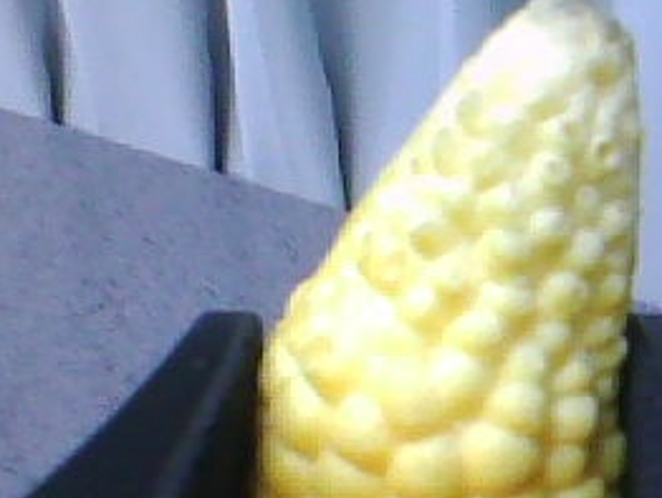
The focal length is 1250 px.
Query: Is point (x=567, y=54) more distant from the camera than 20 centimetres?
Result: no
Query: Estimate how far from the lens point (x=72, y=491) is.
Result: roughly 8.8 centimetres
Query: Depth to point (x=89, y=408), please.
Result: roughly 64.1 centimetres
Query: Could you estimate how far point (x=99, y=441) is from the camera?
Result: roughly 9.5 centimetres
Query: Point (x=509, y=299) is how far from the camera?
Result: roughly 10.7 centimetres
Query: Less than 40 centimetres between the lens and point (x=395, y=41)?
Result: no
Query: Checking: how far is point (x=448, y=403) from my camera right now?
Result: roughly 10.6 centimetres
